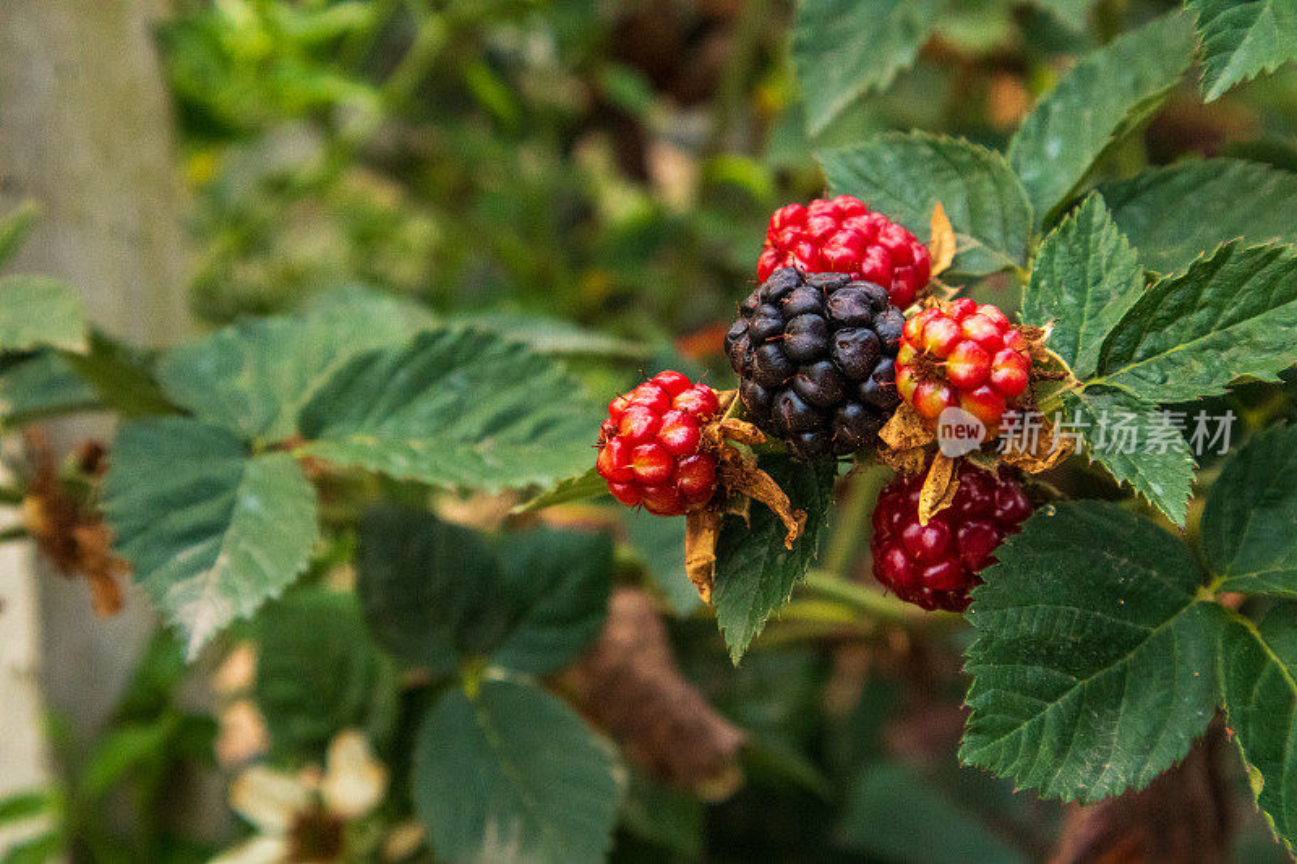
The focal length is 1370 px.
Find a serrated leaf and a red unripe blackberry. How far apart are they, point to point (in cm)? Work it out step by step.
Serrated leaf: at (1090, 654), depth ≈ 13.4 cm
Red unripe blackberry: at (847, 247), depth ≈ 13.6 cm
Difference in the image plane ≈ 4.6 cm
Depth difference = 13.6 - 13.4 = 0.2 cm
Total distance = sqrt(difference in the image plane^2 + depth difference^2) = sqrt(4.6^2 + 0.2^2) = 4.6 cm
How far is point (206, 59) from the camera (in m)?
0.26
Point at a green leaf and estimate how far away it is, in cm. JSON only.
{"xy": [454, 414], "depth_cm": 18.0}
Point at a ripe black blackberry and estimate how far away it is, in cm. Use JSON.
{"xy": [817, 360], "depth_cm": 12.6}
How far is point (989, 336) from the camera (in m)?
0.12
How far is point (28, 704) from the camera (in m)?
0.24
